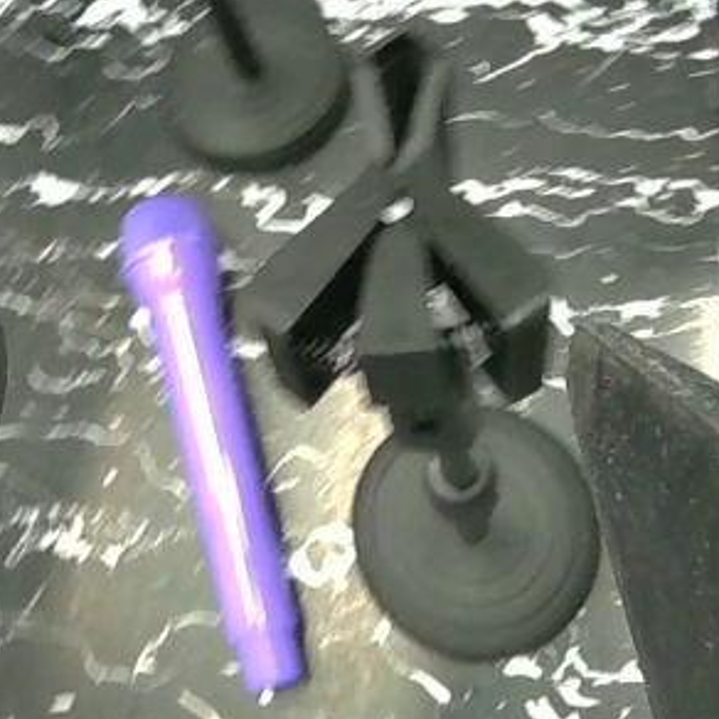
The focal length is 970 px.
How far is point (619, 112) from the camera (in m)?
0.504
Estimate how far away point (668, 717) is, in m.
0.112
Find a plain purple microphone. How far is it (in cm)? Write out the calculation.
Location: (163, 242)
Edges: (156, 197), (265, 690)
Span in pixels = sqrt((265 - 156)^2 + (690 - 197)^2) = 505 px
Physical span: about 23.1 cm
Distance = focal length * physical span / span in pixels = 970 * 23.1 / 505 = 44.4 cm
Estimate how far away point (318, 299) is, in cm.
16.3
